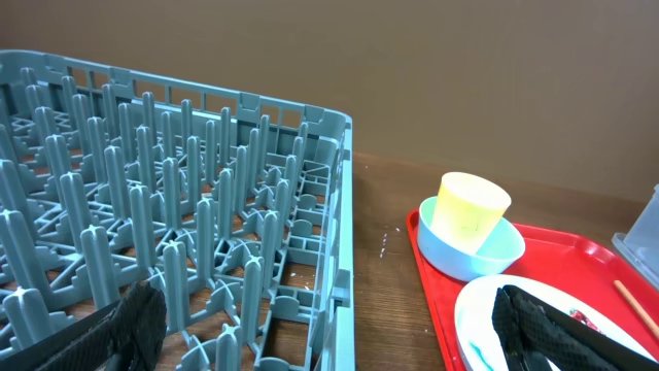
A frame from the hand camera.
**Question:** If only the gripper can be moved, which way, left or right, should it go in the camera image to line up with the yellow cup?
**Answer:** right

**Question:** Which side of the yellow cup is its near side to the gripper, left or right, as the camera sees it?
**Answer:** left

